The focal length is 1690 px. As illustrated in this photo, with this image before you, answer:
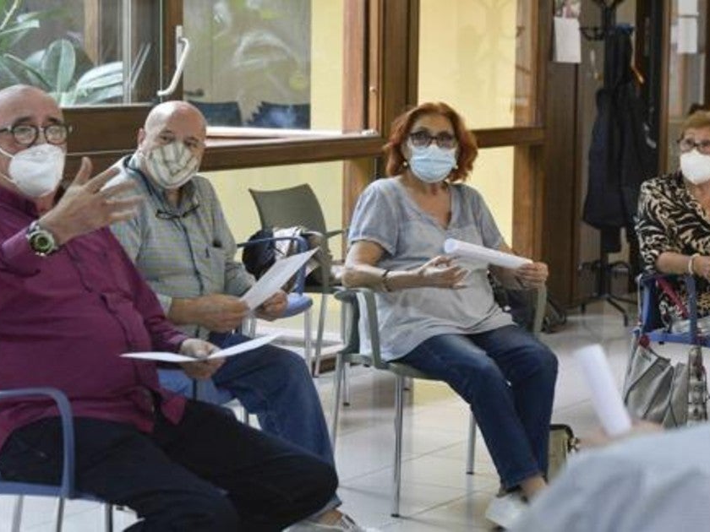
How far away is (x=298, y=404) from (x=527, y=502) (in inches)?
32.1

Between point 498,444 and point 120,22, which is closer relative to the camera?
point 498,444

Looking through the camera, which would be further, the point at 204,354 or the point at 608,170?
the point at 608,170

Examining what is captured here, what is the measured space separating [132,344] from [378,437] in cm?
237

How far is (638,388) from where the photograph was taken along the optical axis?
5.54m

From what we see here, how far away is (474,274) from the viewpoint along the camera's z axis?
510 centimetres

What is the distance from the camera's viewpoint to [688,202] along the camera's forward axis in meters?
5.68

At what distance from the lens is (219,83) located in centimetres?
657

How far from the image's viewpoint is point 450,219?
5149 millimetres

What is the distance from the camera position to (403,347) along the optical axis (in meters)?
4.88

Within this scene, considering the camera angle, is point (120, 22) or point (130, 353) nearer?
point (130, 353)

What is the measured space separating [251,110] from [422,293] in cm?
208

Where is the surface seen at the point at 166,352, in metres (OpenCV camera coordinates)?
(-0.42, 0.19, 3.80)

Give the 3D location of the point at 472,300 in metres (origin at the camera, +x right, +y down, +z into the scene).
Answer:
(0.35, 0.10, 5.05)

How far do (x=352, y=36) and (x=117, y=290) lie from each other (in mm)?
3597

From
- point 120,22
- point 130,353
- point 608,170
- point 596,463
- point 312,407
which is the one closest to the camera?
point 596,463

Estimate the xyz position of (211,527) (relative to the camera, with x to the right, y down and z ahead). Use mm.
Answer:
(-287, 525, 3395)

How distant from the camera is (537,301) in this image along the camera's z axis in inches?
205

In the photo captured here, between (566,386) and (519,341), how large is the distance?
2.05m

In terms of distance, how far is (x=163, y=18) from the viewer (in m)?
5.92

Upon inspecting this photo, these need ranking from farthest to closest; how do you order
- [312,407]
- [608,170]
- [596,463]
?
[608,170] → [312,407] → [596,463]

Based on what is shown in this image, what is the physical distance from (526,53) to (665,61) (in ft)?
5.52

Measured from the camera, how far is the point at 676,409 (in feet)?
18.0
